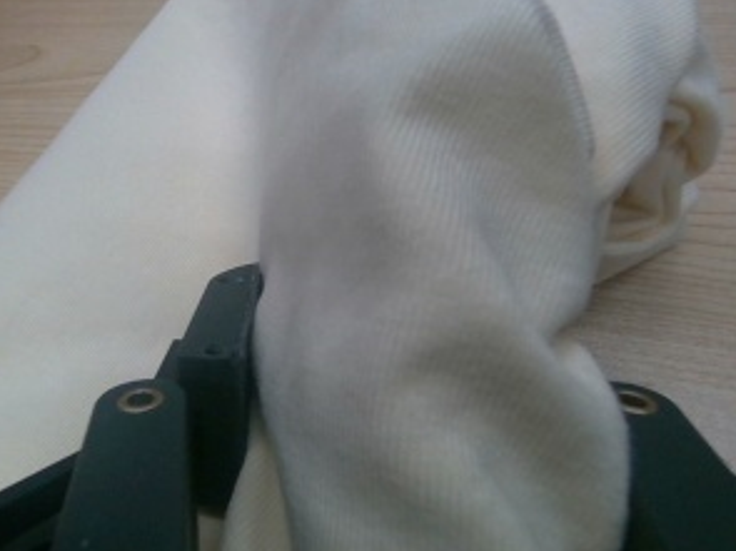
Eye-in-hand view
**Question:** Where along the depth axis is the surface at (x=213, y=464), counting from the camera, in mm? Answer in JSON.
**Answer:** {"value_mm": 71}

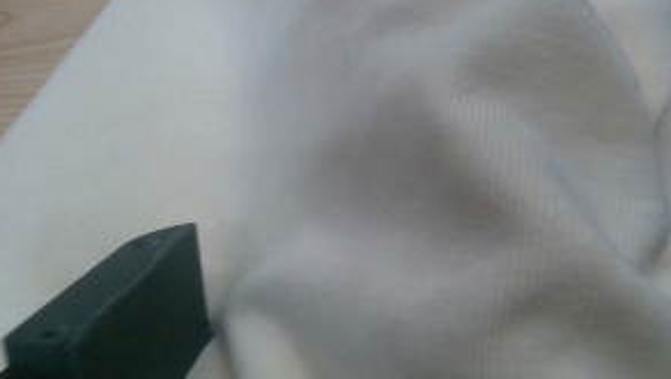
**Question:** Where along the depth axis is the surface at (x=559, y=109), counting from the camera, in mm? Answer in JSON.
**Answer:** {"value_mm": 74}

